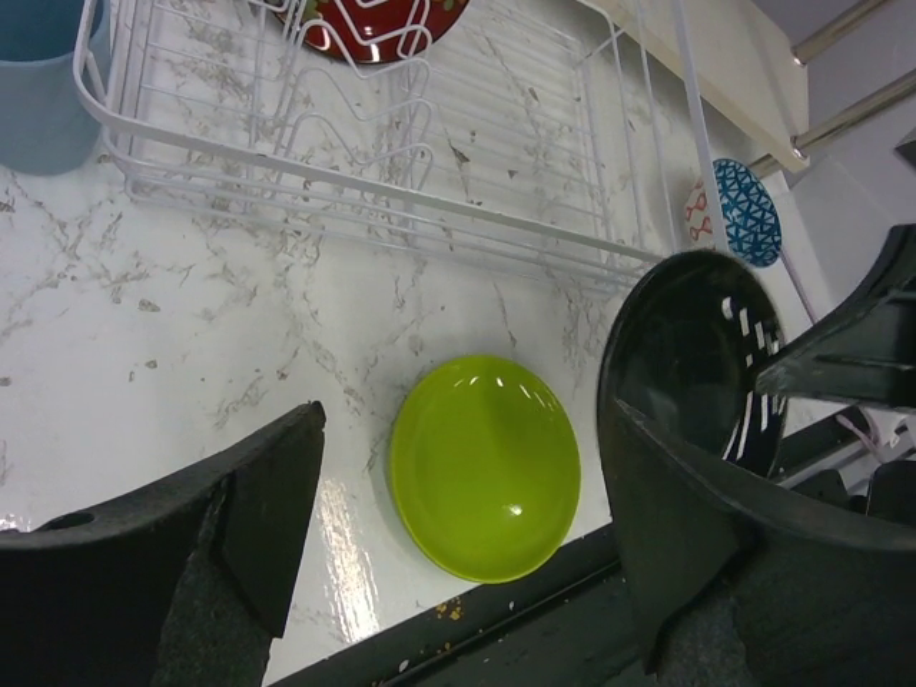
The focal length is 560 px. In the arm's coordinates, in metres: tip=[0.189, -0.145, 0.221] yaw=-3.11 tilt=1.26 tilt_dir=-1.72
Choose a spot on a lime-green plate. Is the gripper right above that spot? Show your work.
Lime-green plate: at (484, 478)
Going straight down, the gripper lands at: (281, 483)
Error right in the picture ≈ 0.134 m
Error up in the picture ≈ 0.010 m
Picture right, in the arm's axes = (cos(yaw), sin(yaw)) = (cos(-3.11), sin(-3.11)) = (-1.000, -0.032)
Picture up, in the arm's axes = (-sin(yaw), cos(yaw)) = (0.032, -1.000)
Move = error right * picture right + error up * picture up = 0.134 * (-1.000, -0.032) + 0.010 * (0.032, -1.000) = (-0.134, -0.014) m
Goal = tip + move = (0.189, -0.145) + (-0.134, -0.014) = (0.055, -0.159) m
Distance to move = sqrt((-0.134)^2 + (-0.014)^2) = 0.135 m
Lined up (within 0.02 m)? 0.135 >= 0.02, so no
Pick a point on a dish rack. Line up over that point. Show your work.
Dish rack: at (484, 150)
Going straight down, the gripper lands at: (281, 483)
Error right in the picture ≈ 0.136 m
Error up in the picture ≈ 0.280 m
Picture right, in the arm's axes = (cos(yaw), sin(yaw)) = (cos(-3.11), sin(-3.11)) = (-1.000, -0.032)
Picture up, in the arm's axes = (-sin(yaw), cos(yaw)) = (0.032, -1.000)
Move = error right * picture right + error up * picture up = 0.136 * (-1.000, -0.032) + 0.280 * (0.032, -1.000) = (-0.127, -0.284) m
Goal = tip + move = (0.189, -0.145) + (-0.127, -0.284) = (0.062, -0.429) m
Distance to move = sqrt((-0.127)^2 + (-0.284)^2) = 0.311 m
Lined up before the move (within 0.02 m)? 0.311 >= 0.02, so no
